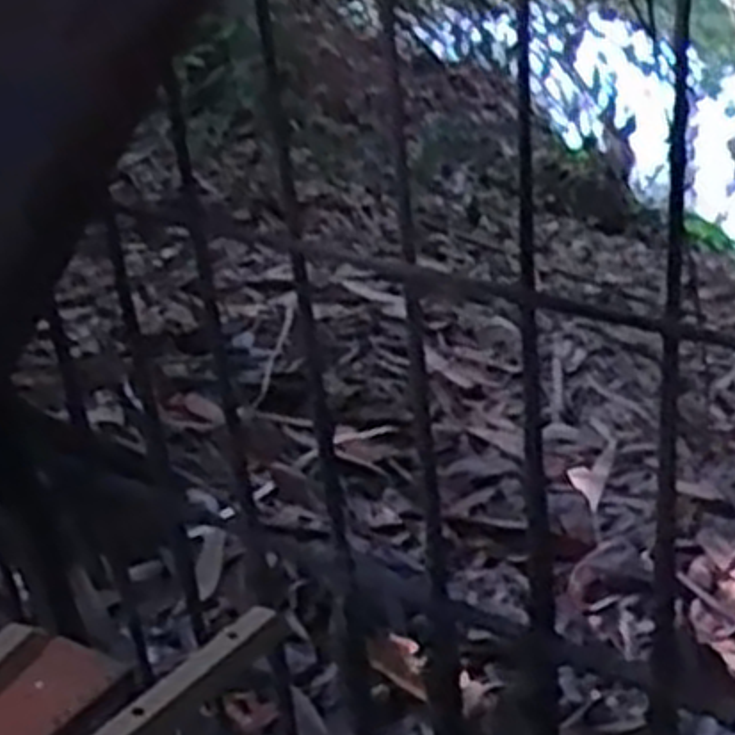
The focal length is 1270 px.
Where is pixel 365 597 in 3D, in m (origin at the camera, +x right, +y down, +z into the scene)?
(-0.003, 0.461, 2.543)

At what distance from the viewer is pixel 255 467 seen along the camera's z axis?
2.944 m

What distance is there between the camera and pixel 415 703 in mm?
2156

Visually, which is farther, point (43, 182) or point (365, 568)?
point (365, 568)

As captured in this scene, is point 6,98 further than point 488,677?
No

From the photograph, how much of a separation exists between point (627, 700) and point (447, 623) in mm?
466

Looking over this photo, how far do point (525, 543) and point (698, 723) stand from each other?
0.807 m

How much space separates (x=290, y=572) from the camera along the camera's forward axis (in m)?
2.634

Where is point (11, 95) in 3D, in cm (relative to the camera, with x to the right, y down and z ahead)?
(-28.9, -22.1, 104.5)

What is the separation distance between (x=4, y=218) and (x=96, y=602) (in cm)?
139.3

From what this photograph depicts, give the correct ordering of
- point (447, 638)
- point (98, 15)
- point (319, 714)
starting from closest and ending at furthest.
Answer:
point (98, 15) < point (319, 714) < point (447, 638)

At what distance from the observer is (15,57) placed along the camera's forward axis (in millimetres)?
1004

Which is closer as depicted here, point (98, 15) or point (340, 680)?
point (98, 15)

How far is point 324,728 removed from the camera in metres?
2.106

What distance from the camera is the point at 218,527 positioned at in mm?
2728

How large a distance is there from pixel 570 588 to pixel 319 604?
1.712 ft

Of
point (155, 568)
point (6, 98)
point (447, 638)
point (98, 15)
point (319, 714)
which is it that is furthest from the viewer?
point (155, 568)

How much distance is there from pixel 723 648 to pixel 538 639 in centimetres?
53.6

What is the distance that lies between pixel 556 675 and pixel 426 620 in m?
0.352

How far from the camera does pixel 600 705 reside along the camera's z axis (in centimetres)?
212.5

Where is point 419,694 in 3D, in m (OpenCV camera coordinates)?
(0.088, 0.557, 2.146)

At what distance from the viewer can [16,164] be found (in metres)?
1.115

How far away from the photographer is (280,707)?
2.211m
